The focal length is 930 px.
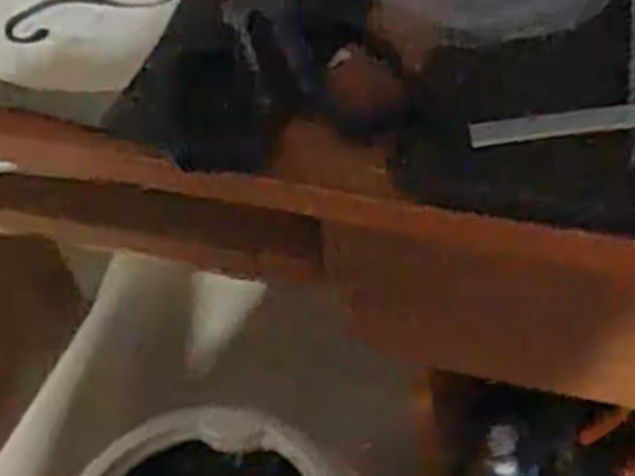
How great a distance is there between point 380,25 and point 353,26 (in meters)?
0.011

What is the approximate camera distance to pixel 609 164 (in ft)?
0.974

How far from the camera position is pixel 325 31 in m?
0.380

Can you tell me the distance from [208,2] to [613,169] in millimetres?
195

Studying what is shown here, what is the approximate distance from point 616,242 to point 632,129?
39mm

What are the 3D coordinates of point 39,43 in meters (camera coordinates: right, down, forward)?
(-0.113, -0.080, 0.403)

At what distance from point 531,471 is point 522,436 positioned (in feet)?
0.093

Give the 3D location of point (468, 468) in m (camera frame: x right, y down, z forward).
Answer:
(0.123, 0.187, 0.745)

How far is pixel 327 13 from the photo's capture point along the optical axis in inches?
14.96

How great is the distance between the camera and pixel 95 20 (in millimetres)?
410

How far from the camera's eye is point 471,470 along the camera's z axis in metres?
0.742

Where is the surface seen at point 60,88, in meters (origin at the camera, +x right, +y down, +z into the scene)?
(-0.098, -0.058, 0.376)

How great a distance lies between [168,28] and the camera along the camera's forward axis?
397 millimetres

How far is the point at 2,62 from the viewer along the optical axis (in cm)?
40.2

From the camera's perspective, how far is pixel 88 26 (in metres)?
0.406

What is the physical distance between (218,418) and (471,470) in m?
0.205

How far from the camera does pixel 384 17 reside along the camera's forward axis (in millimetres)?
372

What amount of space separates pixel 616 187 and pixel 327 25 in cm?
14.3
